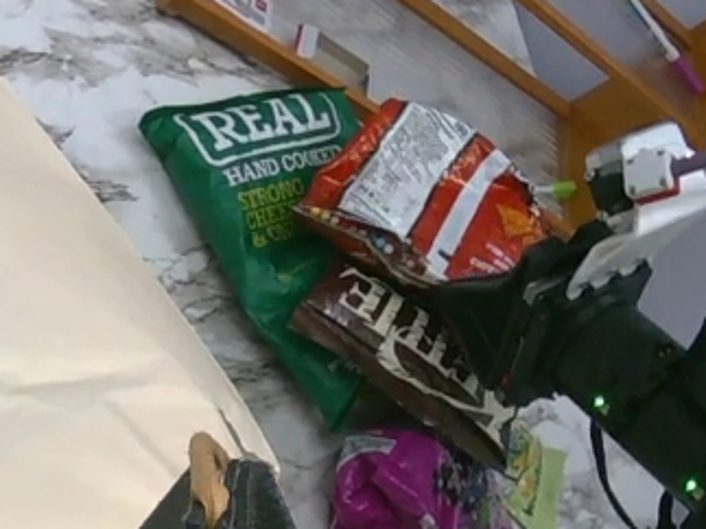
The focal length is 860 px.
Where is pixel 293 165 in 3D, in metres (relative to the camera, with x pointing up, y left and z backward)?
(0.067, 0.042, -0.597)

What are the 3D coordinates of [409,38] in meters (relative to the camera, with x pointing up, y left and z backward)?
(0.210, -0.051, -0.848)

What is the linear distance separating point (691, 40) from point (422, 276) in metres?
0.49

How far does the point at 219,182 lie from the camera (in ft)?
1.80

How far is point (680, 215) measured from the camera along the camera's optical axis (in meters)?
0.40

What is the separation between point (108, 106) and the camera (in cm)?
56.5

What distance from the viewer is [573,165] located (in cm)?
93.6

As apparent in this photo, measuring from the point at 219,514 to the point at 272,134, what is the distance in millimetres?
501

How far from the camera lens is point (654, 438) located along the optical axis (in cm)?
41.0

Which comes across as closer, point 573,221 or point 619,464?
point 619,464

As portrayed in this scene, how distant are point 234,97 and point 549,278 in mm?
272

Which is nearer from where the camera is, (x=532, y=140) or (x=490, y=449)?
(x=490, y=449)

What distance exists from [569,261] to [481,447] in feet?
0.49

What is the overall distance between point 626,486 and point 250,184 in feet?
1.59

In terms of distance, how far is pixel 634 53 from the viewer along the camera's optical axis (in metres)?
0.81

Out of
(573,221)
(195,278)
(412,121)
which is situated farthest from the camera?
(573,221)

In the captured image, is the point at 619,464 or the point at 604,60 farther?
the point at 619,464

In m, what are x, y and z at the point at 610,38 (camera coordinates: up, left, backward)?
(0.193, -0.220, -0.795)

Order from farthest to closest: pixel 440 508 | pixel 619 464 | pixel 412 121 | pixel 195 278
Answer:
pixel 619 464, pixel 412 121, pixel 195 278, pixel 440 508

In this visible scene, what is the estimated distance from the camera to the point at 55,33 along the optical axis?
55.9cm

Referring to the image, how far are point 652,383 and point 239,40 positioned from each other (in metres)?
0.40

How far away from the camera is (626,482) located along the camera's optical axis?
0.81 m

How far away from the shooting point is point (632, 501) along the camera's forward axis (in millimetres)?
811
